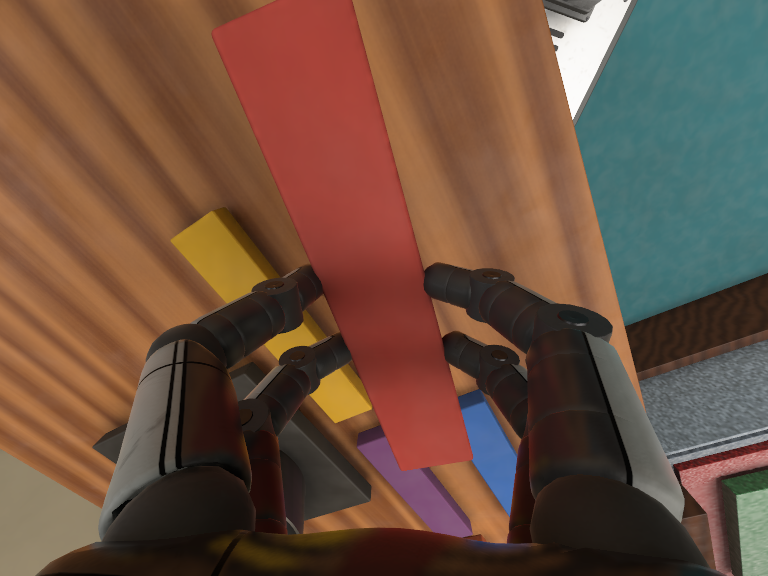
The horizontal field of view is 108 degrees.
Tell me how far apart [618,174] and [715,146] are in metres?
0.278

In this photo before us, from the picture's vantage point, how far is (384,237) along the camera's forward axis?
111mm

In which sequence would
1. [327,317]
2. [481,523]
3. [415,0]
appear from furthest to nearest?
1. [481,523]
2. [327,317]
3. [415,0]

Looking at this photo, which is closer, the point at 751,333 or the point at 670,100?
the point at 670,100

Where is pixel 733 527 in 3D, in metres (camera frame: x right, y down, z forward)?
(1.060, 0.726, 0.855)

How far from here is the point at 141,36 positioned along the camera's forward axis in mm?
171

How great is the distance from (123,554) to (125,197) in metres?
0.266

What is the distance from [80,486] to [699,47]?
1632mm

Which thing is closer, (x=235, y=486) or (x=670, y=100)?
(x=235, y=486)

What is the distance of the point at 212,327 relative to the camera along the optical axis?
0.080 metres

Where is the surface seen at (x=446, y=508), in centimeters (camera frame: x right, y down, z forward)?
(7.7, 27.0, 34.5)

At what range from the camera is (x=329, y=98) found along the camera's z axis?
0.093 meters

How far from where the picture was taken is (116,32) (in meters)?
0.170

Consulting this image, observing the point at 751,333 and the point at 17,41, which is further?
the point at 751,333

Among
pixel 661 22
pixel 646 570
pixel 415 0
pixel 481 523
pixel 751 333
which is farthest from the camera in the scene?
pixel 751 333

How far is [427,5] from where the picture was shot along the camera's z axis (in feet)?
0.526

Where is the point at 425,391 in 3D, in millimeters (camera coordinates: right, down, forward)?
(21, 53, 144)

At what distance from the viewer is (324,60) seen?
0.089 metres

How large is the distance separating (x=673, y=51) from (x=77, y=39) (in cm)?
126.7

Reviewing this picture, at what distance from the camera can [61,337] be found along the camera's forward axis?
27.3cm

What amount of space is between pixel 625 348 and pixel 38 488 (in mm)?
2365

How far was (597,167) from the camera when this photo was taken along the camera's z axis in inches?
35.96

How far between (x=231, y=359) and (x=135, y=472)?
0.043 m
